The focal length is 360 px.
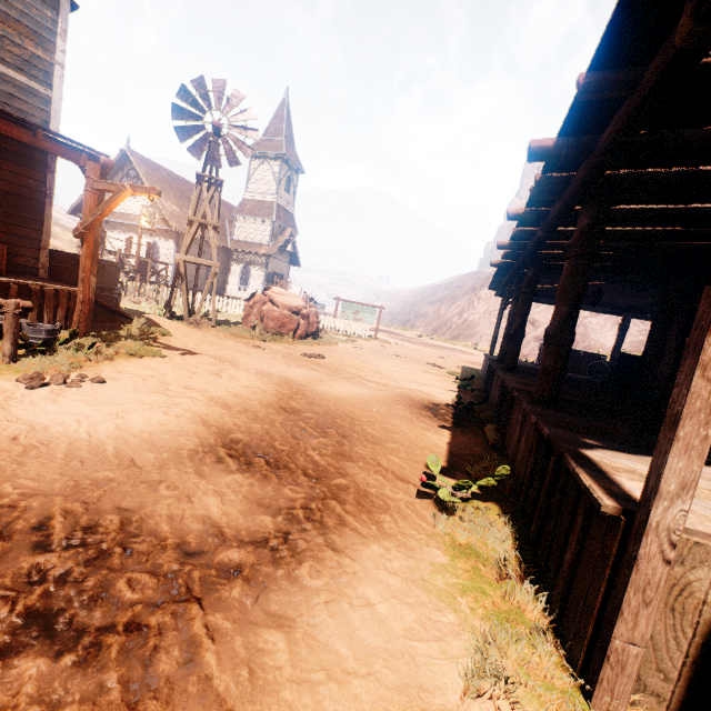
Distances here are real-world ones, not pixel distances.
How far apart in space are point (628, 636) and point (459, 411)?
596 cm

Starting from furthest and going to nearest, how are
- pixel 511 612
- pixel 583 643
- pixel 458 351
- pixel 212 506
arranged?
pixel 458 351, pixel 212 506, pixel 511 612, pixel 583 643

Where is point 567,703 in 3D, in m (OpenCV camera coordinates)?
(0.92, 1.51, 1.55)

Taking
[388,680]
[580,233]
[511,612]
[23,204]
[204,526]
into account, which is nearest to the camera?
[388,680]

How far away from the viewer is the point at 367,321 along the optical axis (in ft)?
77.9

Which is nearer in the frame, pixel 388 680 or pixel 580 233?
pixel 388 680

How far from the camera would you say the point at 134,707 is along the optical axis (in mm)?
1392

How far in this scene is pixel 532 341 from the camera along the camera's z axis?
133 feet

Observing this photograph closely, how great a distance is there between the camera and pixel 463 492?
3.44m

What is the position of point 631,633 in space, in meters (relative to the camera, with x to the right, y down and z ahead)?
(1.25, 1.26, 1.61)

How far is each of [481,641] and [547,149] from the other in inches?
158

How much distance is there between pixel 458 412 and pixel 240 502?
5.53 m

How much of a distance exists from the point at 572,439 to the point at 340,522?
200 cm

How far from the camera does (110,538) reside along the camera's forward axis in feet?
7.27

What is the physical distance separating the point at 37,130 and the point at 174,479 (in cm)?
714

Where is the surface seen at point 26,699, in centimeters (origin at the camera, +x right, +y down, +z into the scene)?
(-124, 129, 134)

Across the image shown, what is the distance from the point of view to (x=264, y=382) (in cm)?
688

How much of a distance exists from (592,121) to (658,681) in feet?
13.0

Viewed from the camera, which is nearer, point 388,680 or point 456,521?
point 388,680

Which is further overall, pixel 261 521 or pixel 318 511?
pixel 318 511

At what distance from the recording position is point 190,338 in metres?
10.0

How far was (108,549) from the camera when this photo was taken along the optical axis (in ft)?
6.98

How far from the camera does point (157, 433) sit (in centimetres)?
376
